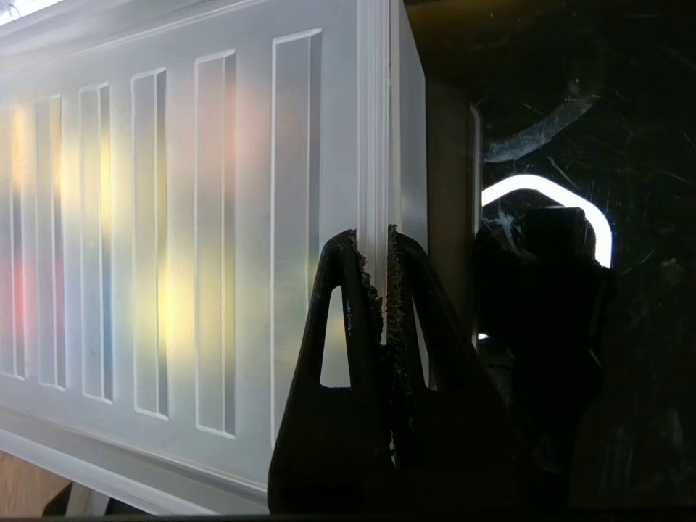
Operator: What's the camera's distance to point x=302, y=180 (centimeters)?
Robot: 16.2 centimeters.
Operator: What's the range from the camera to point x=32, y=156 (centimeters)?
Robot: 21.1 centimeters.
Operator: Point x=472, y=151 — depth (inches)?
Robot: 8.2 inches.
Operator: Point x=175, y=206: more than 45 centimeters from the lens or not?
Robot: No.
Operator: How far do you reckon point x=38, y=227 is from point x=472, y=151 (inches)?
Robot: 8.0 inches.
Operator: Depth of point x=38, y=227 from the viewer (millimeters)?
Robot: 212 millimeters.
